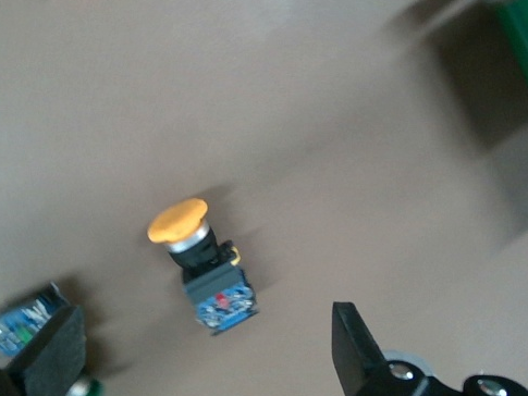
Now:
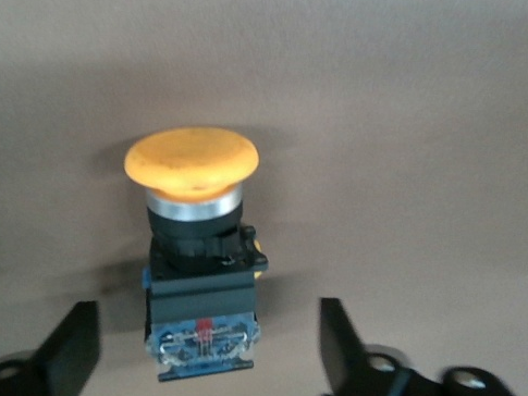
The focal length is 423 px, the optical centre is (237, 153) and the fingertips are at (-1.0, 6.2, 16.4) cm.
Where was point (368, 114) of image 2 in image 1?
[265, 156]
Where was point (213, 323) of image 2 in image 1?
[223, 294]
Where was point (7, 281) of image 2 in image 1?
[125, 317]
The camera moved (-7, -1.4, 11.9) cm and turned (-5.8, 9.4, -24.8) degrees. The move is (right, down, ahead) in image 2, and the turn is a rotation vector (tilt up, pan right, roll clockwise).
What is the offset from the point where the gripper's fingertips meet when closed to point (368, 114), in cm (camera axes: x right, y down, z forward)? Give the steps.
Match in image 1: (265, 156)
Lens distortion: small
With the camera's turn undone = (265, 156) rotated by (5.8, -9.4, 24.8) degrees = (203, 111)
Disparity in x = 203 - 368 = -165 px
Pixels from centre = 203 - 237 = -34 px
Depth = (focal length * move right - pixels from centre * move ahead) / disparity = (423 * (-7) - (-34) * 11.9) / (-165) = (-2961 - (-404.6)) / (-165) = -2556.4 / (-165) = 15.5 cm
Right of the camera = (x - centre x) * depth / focal length = (368 - 237) * 15.5 / 423 = 4.8 cm
Down from the camera = (y - centre y) * depth / focal length = (114 - 153) * 15.5 / 423 = -1.4 cm
Offset = (right, down, depth) - fingertips = (4.8, -1.4, 15.5) - (-1.0, 6.2, 16.4) = (5.8, -7.6, -0.9) cm
Would the fingertips close on that exact spot? no
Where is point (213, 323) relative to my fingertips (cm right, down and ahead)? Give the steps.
Match in image 1: (223, 294)
Lens distortion: small
With the camera's turn undone = (223, 294) rotated by (5.8, -9.4, 24.8) degrees = (106, 219)
Disparity in x = 106 - 213 = -107 px
Pixels from centre = 106 - 237 = -131 px
Depth = (focal length * move right - pixels from centre * move ahead) / disparity = (423 * (-7) - (-131) * 11.9) / (-107) = (-2961 - (-1558.9)) / (-107) = -1402.1 / (-107) = 13.1 cm
Right of the camera = (x - centre x) * depth / focal length = (213 - 237) * 13.1 / 423 = -0.7 cm
Down from the camera = (y - centre y) * depth / focal length = (323 - 153) * 13.1 / 423 = 5.3 cm
Offset = (right, down, depth) - fingertips = (-0.7, 5.3, 13.1) - (-1.0, 6.2, 16.4) = (0.3, -0.9, -3.3) cm
Would the fingertips close on that exact spot? maybe
